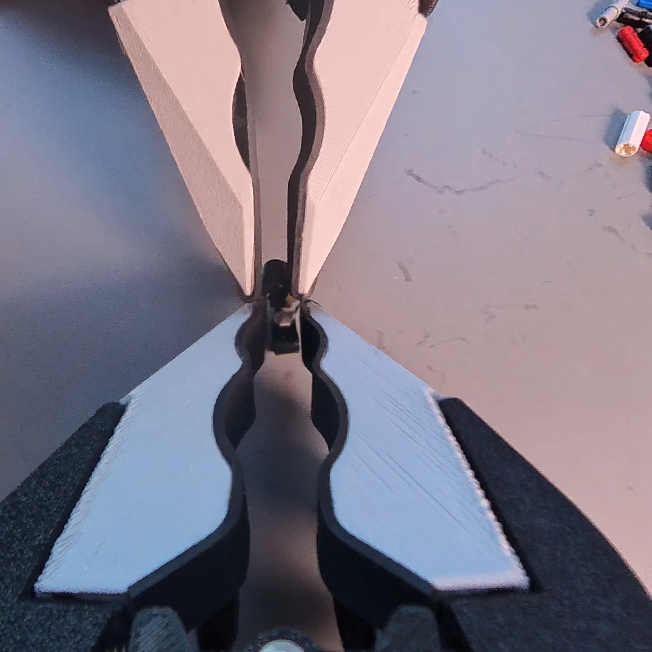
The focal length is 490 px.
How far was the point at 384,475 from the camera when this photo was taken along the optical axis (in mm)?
79

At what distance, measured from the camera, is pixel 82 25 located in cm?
18.6

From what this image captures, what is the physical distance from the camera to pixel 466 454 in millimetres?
85

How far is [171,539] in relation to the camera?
0.216 ft

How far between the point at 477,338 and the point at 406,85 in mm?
103

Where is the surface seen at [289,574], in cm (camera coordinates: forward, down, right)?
(13.9, 7.4, -1.1)

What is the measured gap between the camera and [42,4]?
0.19 m

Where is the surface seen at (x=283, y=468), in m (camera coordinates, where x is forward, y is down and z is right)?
(0.148, 0.045, -0.014)

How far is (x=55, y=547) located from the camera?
63 mm

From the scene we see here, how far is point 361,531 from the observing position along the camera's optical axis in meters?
0.07

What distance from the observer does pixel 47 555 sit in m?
0.06

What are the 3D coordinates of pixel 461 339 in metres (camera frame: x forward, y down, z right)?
(0.170, 0.006, 0.045)

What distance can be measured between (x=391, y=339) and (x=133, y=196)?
0.334 feet

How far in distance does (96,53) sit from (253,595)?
0.20 metres

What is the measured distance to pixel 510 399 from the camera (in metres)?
0.17
